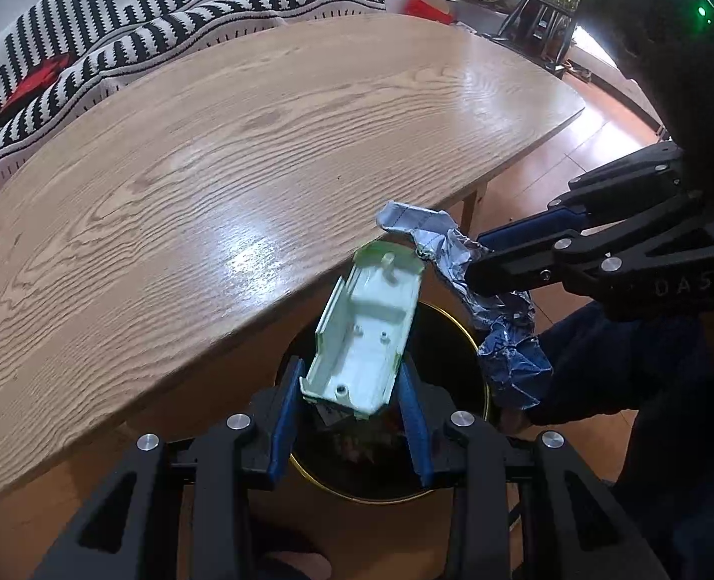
camera-nearest of the point at <140, 302> and the point at <432, 504> = The point at <140, 302>.
depth reading for the point at <320, 81> = 282 millimeters.
the point at <140, 302> ↔ the point at <397, 440> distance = 447 millimeters.
dist the point at <193, 300> to the point at <318, 255> = 77 millimeters.
camera proximity the point at <397, 440> vs the point at <318, 255> = The point at <318, 255>.
the point at <349, 23> depth estimate = 438 millimeters.
the point at <193, 300> z-depth = 155 millimeters.
true distance the point at <349, 23> to the point at <432, 504> = 942 millimeters.
